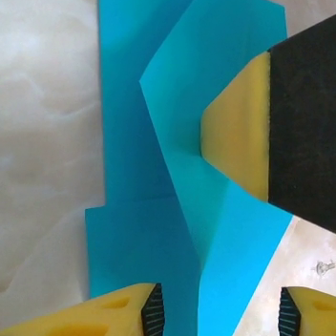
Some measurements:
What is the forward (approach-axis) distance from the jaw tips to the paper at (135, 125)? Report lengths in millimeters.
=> approx. 56 millimeters
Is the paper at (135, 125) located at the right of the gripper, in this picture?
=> nope
